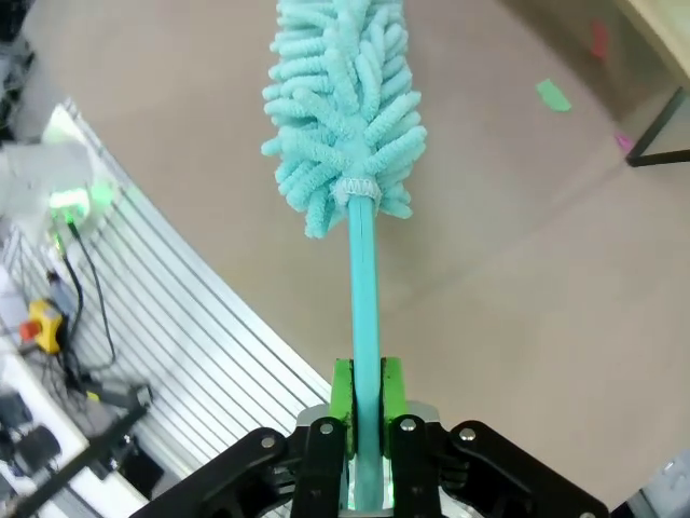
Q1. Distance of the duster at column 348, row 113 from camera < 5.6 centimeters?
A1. No

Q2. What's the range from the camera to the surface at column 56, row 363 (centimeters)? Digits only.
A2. 64.2

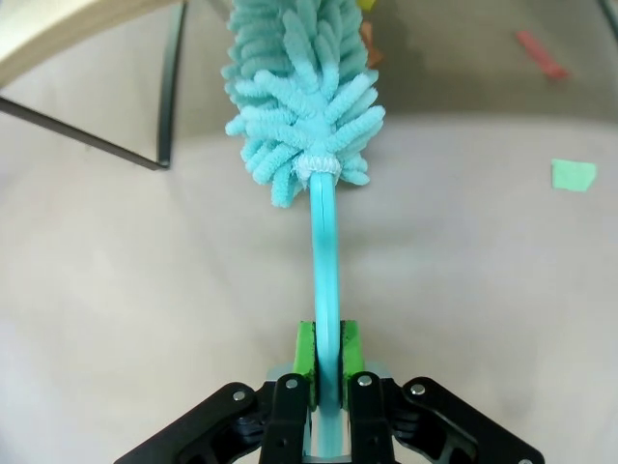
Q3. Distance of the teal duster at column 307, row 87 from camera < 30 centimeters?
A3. Yes

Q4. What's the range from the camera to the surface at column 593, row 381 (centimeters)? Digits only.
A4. 18.3

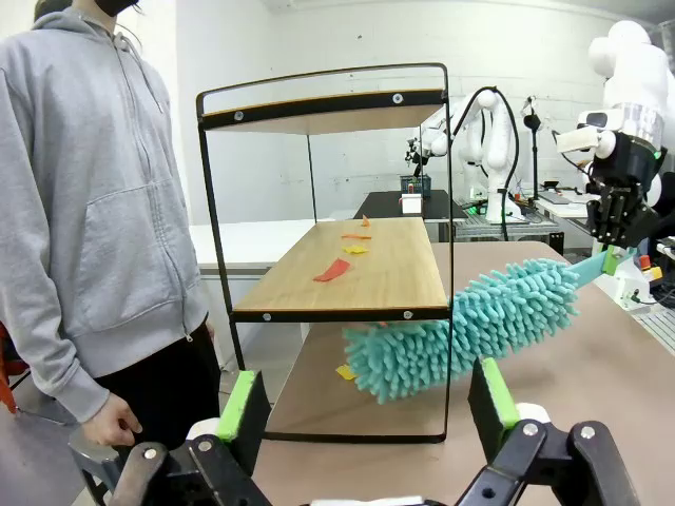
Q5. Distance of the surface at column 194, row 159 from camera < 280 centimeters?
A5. Yes

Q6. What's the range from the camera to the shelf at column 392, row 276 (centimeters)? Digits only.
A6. 39.6

